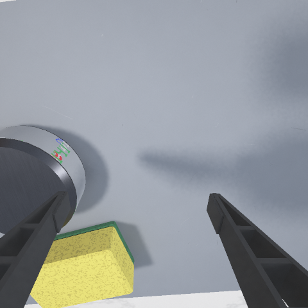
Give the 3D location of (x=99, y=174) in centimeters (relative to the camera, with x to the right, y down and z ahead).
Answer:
(-4.7, 1.8, 17.3)

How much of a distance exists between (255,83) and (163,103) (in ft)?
0.217

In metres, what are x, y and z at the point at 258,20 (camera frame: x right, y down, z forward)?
(0.066, -0.084, 0.131)

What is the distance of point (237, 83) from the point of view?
147 mm

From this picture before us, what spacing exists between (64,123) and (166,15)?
10.2cm

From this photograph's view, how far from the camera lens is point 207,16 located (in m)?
0.128

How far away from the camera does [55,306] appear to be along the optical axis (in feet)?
0.630

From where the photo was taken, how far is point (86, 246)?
17.4 cm

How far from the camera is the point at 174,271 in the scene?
0.759 ft

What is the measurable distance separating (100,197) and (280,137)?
0.159 meters

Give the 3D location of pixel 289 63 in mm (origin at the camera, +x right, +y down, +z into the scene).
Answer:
(92, -62, 143)

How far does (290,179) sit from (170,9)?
168 millimetres

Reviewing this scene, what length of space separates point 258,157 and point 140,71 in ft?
0.390

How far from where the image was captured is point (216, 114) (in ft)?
0.510

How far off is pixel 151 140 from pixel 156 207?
68 millimetres

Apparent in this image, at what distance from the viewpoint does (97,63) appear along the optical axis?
13.6cm

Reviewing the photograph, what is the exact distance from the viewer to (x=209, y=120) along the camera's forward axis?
157mm

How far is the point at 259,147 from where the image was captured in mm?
169
